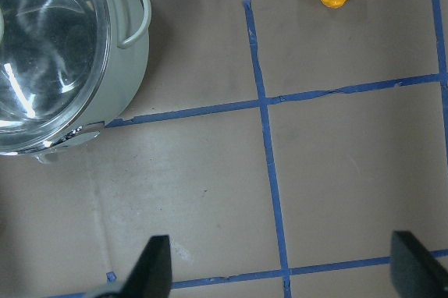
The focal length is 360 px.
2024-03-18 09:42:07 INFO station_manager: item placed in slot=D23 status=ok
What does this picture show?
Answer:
A pot with a clear lid sits on a brownish surface marked with blue lines, with a small orange-yellow object at the top edge and dark gripper fingers at the bottom.
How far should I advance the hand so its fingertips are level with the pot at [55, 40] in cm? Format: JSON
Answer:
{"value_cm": 24.0}
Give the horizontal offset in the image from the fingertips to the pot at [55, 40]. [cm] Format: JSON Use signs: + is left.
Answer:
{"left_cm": 22.5}
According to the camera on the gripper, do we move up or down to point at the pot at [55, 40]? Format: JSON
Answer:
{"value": "up"}
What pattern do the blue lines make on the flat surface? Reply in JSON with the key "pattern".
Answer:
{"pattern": "grid"}
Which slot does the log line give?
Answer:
Slot D23
